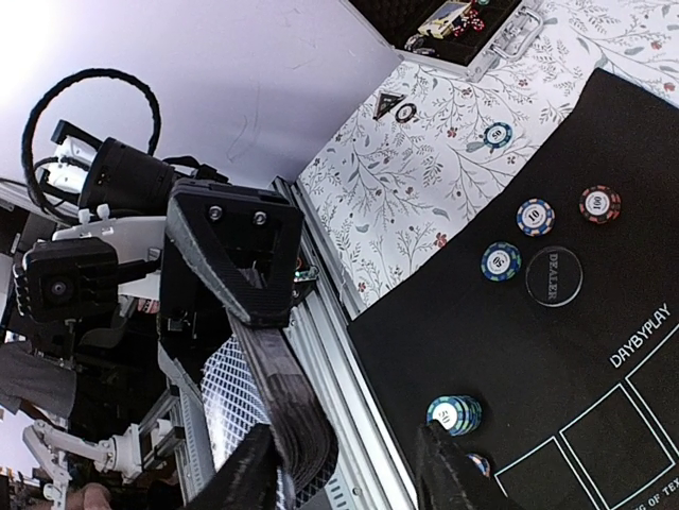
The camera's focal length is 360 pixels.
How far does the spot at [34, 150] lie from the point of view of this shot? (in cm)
About 51.1 centimeters from the camera.
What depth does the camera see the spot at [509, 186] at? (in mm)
It's 385 millimeters away.
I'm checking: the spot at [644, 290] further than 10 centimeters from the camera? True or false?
True
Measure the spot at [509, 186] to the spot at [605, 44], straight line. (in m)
It comes to 0.257 meters.
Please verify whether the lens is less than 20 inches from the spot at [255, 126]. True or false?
False
